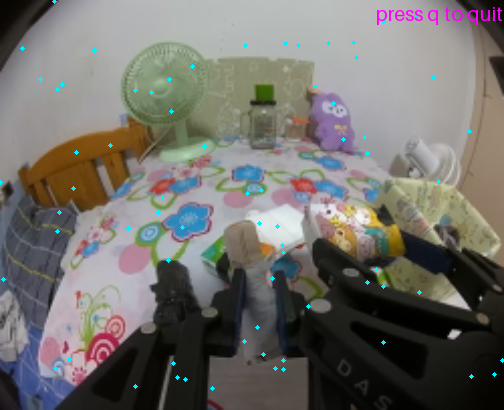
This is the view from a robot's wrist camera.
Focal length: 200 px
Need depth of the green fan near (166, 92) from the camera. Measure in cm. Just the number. 36.3
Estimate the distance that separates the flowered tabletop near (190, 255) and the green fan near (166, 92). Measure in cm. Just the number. 35.3
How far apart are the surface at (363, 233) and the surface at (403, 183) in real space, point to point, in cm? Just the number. 17.1
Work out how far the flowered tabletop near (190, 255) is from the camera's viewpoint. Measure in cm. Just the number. 24.9
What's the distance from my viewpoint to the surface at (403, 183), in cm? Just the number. 21.5
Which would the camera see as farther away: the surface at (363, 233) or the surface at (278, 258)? surface at (278, 258)
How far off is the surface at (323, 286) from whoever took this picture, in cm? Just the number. 20.6
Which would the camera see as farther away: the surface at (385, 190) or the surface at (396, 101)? surface at (396, 101)
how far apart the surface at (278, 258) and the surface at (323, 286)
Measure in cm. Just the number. 6.4
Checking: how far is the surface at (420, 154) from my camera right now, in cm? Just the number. 54.1
